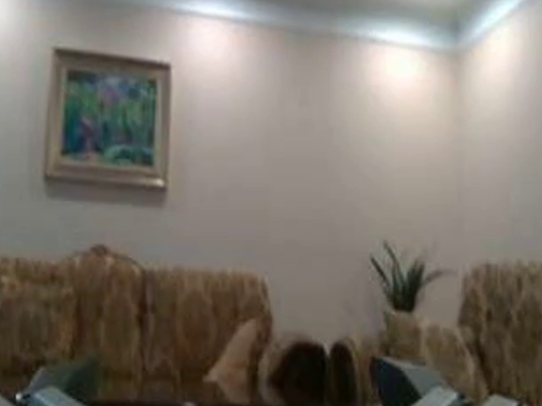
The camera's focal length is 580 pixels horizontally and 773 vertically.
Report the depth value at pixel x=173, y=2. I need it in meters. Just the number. 3.90
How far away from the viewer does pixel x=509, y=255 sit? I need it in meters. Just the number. 3.81
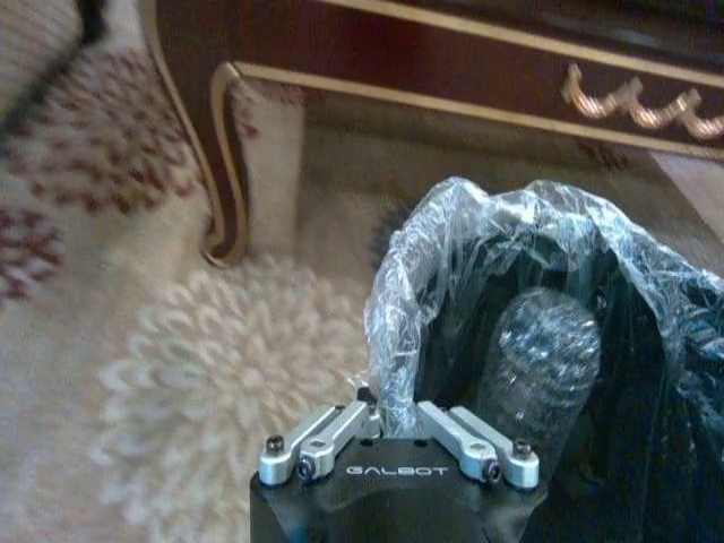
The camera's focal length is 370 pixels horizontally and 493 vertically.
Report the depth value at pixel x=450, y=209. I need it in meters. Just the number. 0.20
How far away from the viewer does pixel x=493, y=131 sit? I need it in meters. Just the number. 1.23
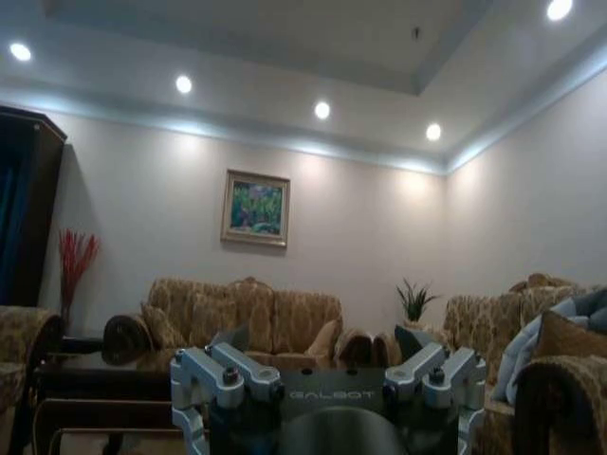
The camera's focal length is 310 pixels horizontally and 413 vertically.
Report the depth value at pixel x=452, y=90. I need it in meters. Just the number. 3.19
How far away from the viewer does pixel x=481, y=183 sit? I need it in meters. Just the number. 3.62
